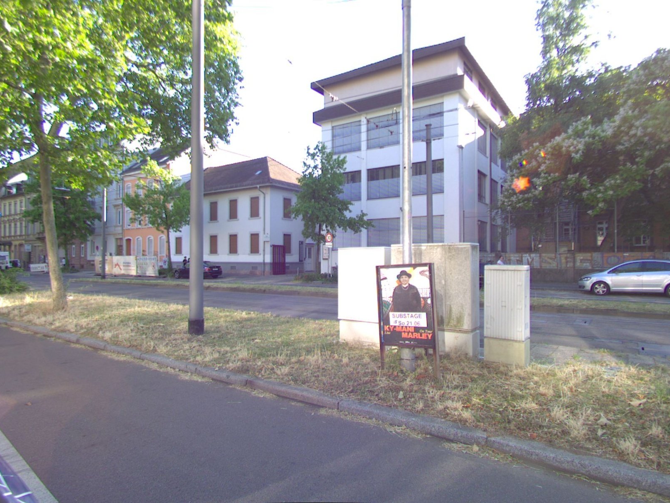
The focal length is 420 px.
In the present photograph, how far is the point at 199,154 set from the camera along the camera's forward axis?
7148 millimetres

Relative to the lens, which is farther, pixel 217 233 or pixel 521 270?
pixel 217 233

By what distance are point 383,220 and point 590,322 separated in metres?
20.7

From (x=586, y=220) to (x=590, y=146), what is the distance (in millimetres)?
19523

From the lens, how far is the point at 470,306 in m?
5.27

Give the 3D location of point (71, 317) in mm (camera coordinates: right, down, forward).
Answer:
(-5715, 1387, 8869)

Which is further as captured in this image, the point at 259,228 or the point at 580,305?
the point at 259,228

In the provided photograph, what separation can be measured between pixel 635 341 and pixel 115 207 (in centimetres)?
5454

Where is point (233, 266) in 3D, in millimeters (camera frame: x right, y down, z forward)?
(-9552, 1379, 39116)

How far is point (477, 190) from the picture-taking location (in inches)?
1227

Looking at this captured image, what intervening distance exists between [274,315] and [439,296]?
7833mm

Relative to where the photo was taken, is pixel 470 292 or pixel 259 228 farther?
pixel 259 228

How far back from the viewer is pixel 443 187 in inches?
1109

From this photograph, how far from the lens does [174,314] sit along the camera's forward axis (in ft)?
31.5

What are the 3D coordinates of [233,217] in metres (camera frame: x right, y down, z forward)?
(-9.62, -3.11, 39.19)

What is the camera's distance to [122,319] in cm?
852

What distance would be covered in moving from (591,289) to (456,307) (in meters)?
16.9

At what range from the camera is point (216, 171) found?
157 feet

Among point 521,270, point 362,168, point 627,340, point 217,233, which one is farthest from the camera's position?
point 217,233

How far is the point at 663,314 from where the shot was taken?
11.0 m

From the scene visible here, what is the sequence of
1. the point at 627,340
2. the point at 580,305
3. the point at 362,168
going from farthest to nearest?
the point at 362,168, the point at 580,305, the point at 627,340

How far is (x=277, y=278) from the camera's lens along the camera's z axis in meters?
34.5

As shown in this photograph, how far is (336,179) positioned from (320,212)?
4.13m
